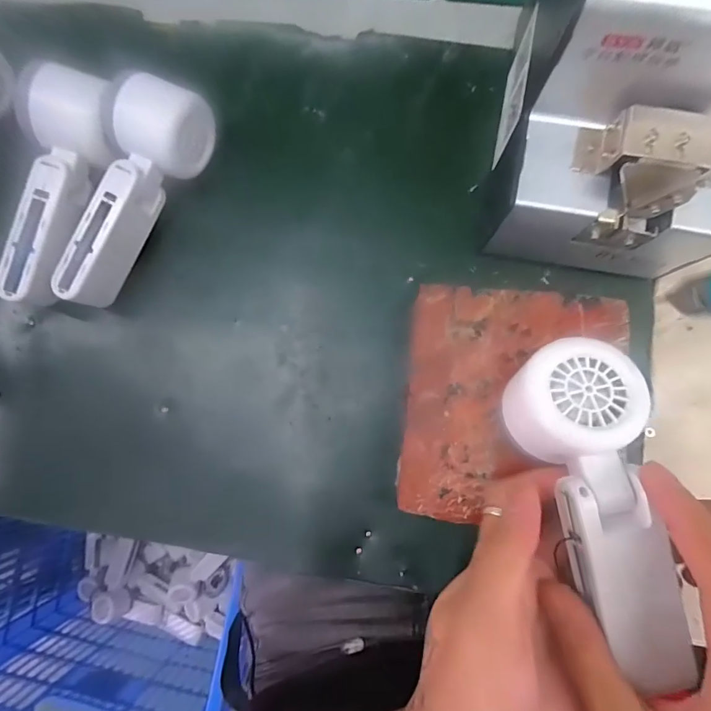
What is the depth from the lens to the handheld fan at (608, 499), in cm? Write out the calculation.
Edges: (549, 343), (698, 686)
Actual size parallel to the image plane ≈ 18.4 cm
Apparent size = √((698 − 549)² + (686 − 343)²) = 374 px
Focal length ≈ 420 px
Depth = focal length × actual size ÷ apparent size = 420 × 18.4 ÷ 374 = 20.7 cm
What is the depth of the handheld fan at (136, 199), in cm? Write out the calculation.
Edges: (173, 83), (101, 307)
Actual size parallel to the image plane ≈ 16.7 cm
Apparent size = √((173 − 101)² + (307 − 83)²) = 235 px
Depth = focal length × actual size ÷ apparent size = 420 × 16.7 ÷ 235 = 29.8 cm
